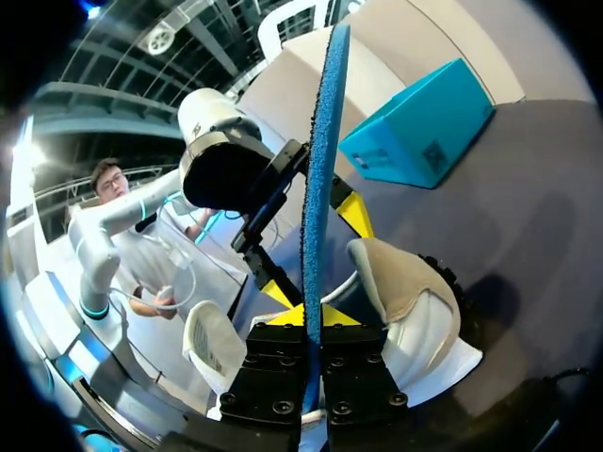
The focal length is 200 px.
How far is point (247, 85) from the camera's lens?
426.9cm

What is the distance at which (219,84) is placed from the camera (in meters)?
4.02

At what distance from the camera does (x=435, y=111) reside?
0.780 feet

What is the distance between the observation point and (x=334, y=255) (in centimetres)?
39.5

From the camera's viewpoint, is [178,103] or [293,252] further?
[178,103]

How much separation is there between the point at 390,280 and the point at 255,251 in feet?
0.48

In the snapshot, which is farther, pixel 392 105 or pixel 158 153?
pixel 158 153

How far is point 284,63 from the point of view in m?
1.23

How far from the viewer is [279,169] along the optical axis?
168 millimetres

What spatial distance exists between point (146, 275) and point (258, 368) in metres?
0.90

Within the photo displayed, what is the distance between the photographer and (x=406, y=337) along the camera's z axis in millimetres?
72

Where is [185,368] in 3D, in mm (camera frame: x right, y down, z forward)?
(-1400, 1484, 1414)

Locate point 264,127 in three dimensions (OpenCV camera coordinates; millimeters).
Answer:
(-479, -994, 1668)

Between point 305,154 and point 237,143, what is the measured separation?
58mm

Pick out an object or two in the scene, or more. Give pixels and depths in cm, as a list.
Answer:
- shoe (405,301): 7.7 cm

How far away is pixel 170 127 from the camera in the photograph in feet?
12.29

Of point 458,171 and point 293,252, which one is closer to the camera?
point 458,171

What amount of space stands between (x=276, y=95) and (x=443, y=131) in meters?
1.69
